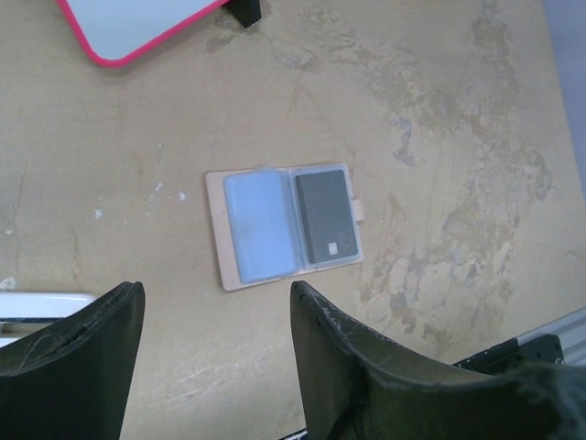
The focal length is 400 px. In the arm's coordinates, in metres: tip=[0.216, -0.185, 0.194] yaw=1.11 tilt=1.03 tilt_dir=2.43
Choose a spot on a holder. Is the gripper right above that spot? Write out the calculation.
Holder: at (263, 226)
Going straight down, the gripper lands at: (134, 286)
Offset right in the picture ≈ 0.111 m
Offset up in the picture ≈ 0.054 m
Picture right, in the arm's axes = (cos(yaw), sin(yaw)) = (cos(1.11), sin(1.11)) = (0.445, 0.896)
Picture up, in the arm's axes = (-sin(yaw), cos(yaw)) = (-0.896, 0.445)
Move = offset right × picture right + offset up × picture up = 0.111 × (0.445, 0.896) + 0.054 × (-0.896, 0.445) = (0.001, 0.123) m
Target = tip + move = (0.216, -0.185) + (0.001, 0.123) = (0.217, -0.062) m
Length of the move = √(0.001² + 0.123²) = 0.123 m
Lined up (within 0.02 m)? 0.123 ≥ 0.02, so no
